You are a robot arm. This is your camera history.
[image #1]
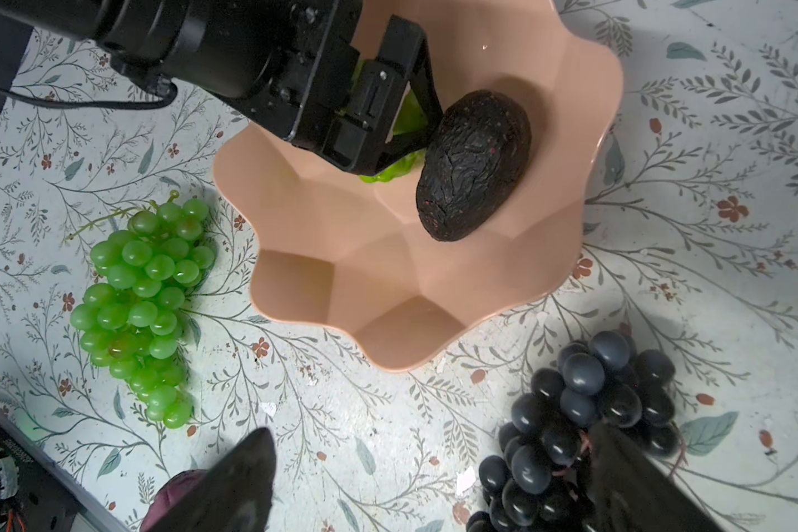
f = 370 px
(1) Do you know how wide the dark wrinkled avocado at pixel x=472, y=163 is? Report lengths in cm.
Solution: 5.6 centimeters
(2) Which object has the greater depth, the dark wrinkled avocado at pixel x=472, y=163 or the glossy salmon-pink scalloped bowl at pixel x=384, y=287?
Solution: the glossy salmon-pink scalloped bowl
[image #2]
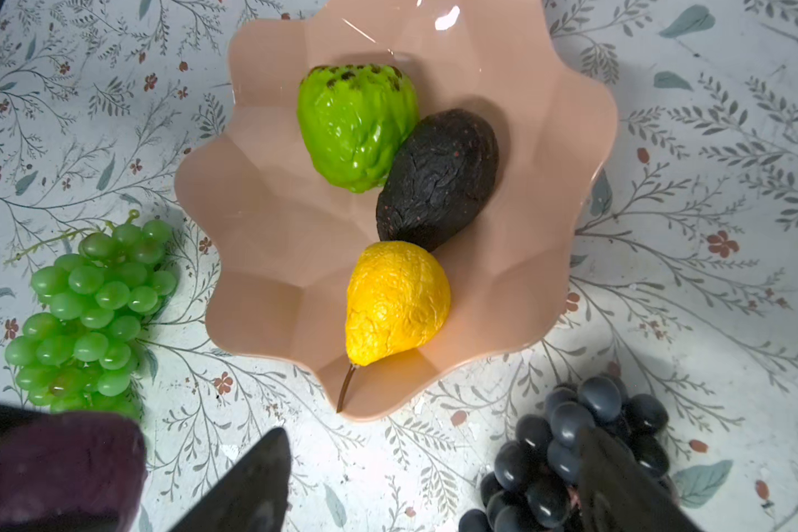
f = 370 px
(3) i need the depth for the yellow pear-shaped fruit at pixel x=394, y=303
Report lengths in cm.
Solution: 18.1 centimeters
